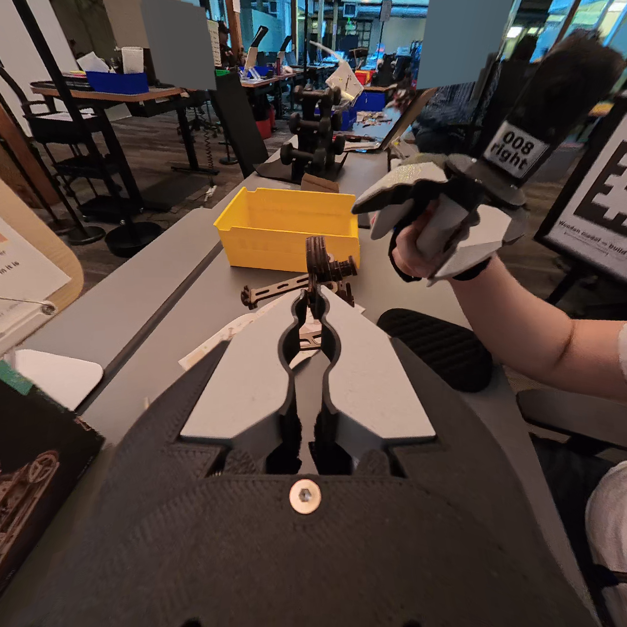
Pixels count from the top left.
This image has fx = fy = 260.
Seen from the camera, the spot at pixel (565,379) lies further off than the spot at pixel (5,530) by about 12 cm.
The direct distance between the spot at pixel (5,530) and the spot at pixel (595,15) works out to 803 cm.
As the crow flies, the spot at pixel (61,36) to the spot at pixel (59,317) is 606 cm.
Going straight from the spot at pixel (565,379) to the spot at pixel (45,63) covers 220 cm.
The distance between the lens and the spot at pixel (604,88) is 16 cm.
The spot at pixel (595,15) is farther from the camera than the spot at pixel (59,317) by 380 cm.
